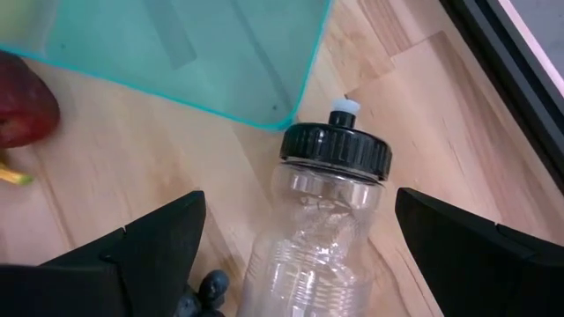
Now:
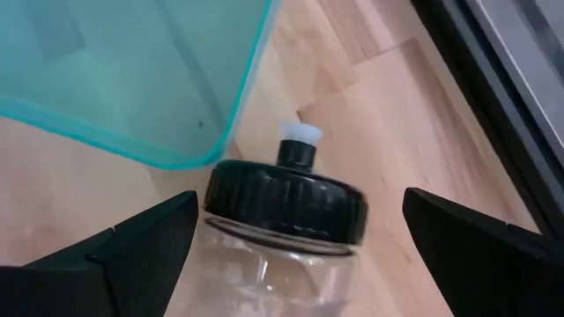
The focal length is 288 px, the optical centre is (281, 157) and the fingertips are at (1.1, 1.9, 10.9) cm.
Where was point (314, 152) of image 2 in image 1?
[354, 119]
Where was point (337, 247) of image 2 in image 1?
[368, 176]
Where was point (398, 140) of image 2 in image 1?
[427, 113]
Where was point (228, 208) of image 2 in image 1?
[298, 151]
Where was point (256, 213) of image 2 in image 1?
[316, 152]
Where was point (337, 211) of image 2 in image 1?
[368, 151]
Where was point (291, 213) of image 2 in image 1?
[337, 151]
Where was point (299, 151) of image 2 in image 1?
[343, 118]
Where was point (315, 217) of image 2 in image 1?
[353, 153]
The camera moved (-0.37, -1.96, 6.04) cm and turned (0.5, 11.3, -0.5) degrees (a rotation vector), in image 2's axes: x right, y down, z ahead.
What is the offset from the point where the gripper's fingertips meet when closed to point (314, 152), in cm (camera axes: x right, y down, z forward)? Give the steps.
Same point in image 1: (354, 119)
Lens distortion: small
Without the rotation = (354, 119) rotated by (-0.5, -11.3, 0.5) degrees = (296, 123)
Parallax in y = 123 − 152 = -29 px
Pixels from centre = 123 − 157 = -34 px
Depth = (focal length × move down − pixels from centre × move ahead) ÷ parallax = (288 × (-1.96) − (-34) × 6.04) ÷ (-29) = (-564.48 − (-205.36)) ÷ (-29) = -359.12 ÷ (-29) = 12.4 cm
Right of the camera = (x − centre x) × depth ÷ focal length = (314 − 281) × 12.4 ÷ 288 = 1.4 cm
Down from the camera = (y − centre y) × depth ÷ focal length = (152 − 157) × 12.4 ÷ 288 = -0.2 cm
From the fingertips = (right, down, depth) − fingertips = (1.4, -0.2, 12.4) − (1.1, 1.9, 10.9) = (0.3, -2.1, 1.5) cm
Would the fingertips close on that exact spot? no
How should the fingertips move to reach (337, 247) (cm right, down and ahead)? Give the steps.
Same point in image 1: (368, 176)
Lens distortion: small
Without the rotation = (368, 176) rotated by (-0.5, -11.3, 0.5) degrees = (309, 178)
Parallax in y = 178 − 247 = -69 px
Pixels from centre = 178 − 157 = 21 px
Depth = (focal length × move down − pixels from centre × move ahead) ÷ parallax = (288 × (-1.96) − 21 × 6.04) ÷ (-69) = (-564.48 − 126.84) ÷ (-69) = -691.32 ÷ (-69) = 10.0 cm
Right of the camera = (x − centre x) × depth ÷ focal length = (337 − 281) × 10.0 ÷ 288 = 1.9 cm
Down from the camera = (y − centre y) × depth ÷ focal length = (247 − 157) × 10.0 ÷ 288 = 3.1 cm
From the fingertips = (right, down, depth) − fingertips = (1.9, 3.1, 10.0) − (1.1, 1.9, 10.9) = (0.8, 1.2, -0.9) cm
Would the fingertips close on that exact spot? yes
